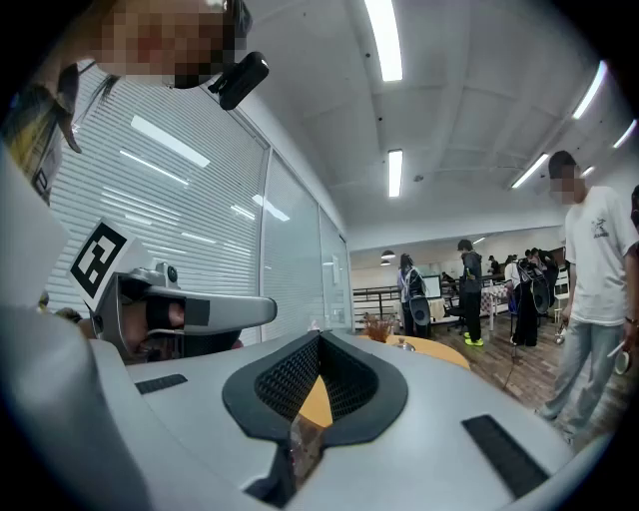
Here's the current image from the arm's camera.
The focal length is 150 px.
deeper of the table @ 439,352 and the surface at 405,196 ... The surface at 405,196
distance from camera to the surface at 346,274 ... 3.6 metres
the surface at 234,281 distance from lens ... 0.7 metres
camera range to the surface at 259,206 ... 1.0 metres
